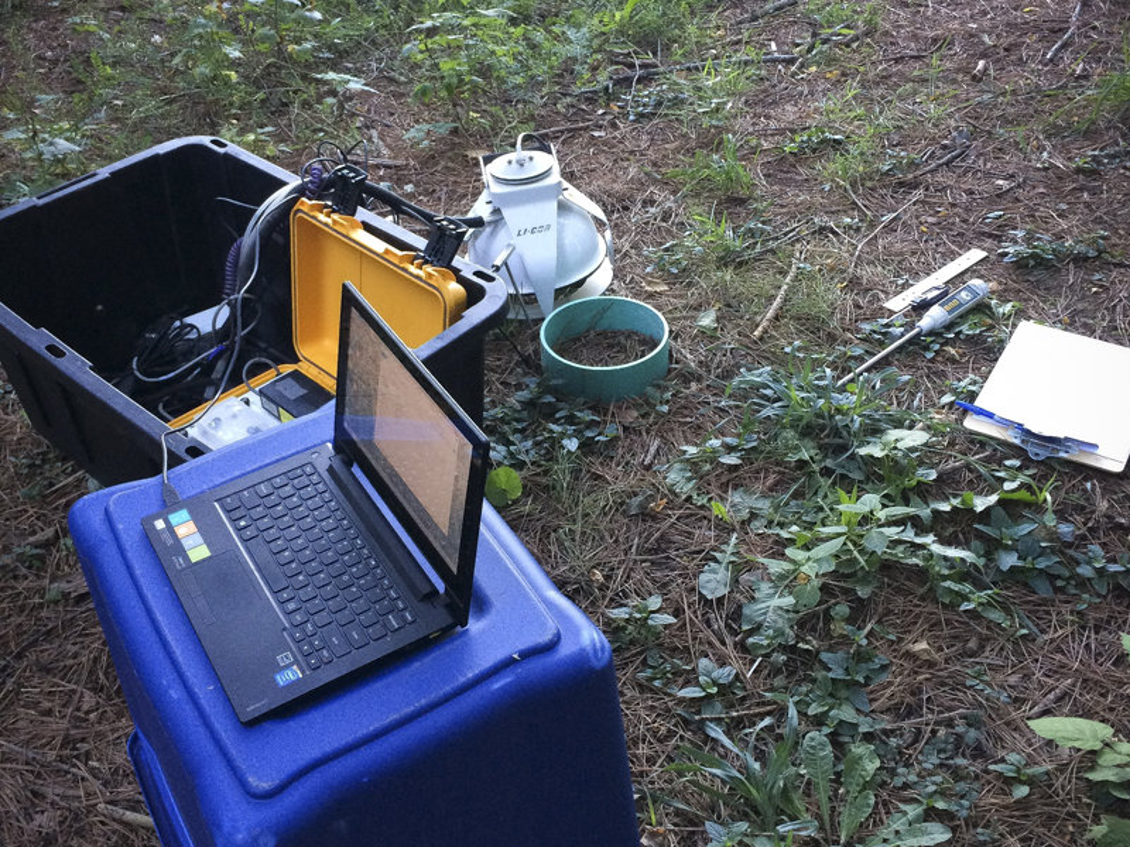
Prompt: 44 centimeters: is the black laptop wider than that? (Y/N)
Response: N

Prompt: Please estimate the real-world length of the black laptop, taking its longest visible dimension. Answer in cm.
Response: Somewhere around 36 centimeters.

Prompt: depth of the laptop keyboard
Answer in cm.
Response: Close to 118 centimeters.

